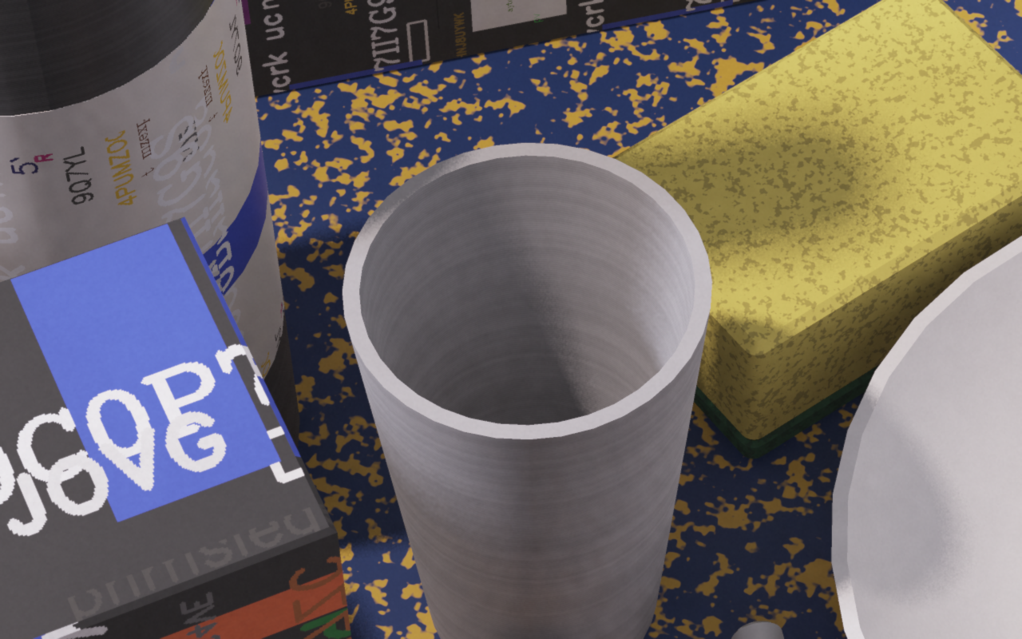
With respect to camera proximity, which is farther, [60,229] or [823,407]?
[823,407]

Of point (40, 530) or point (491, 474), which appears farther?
point (491, 474)

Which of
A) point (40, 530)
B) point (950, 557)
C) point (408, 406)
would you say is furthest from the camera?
point (950, 557)

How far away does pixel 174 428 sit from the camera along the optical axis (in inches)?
19.83

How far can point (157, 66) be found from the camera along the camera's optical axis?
0.626 metres

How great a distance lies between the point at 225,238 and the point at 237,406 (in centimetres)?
17.4

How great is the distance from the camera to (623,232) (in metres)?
0.678

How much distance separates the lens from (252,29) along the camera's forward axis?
2.614 ft

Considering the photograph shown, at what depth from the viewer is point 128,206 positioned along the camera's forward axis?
2.124 feet

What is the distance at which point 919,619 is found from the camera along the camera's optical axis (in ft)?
2.328

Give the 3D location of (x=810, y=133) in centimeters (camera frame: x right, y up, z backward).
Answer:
(6.2, 3.8, -75.3)

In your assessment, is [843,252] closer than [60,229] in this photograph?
No

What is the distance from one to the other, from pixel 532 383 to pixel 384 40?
12.1 cm

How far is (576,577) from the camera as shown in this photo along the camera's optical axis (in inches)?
26.87

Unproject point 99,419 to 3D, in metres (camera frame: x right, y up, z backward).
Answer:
(-0.057, -0.014, -0.505)

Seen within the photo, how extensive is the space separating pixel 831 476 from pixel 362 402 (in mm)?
99

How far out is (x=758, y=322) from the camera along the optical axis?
72.5 cm

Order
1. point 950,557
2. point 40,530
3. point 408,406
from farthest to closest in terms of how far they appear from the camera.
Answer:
point 950,557, point 408,406, point 40,530

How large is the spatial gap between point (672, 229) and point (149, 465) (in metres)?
0.185

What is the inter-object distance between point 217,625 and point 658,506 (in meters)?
0.194

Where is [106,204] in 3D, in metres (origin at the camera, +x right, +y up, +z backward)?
(-0.071, 0.020, -0.644)

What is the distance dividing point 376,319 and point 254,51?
148 mm

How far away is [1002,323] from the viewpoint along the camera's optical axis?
0.742 m
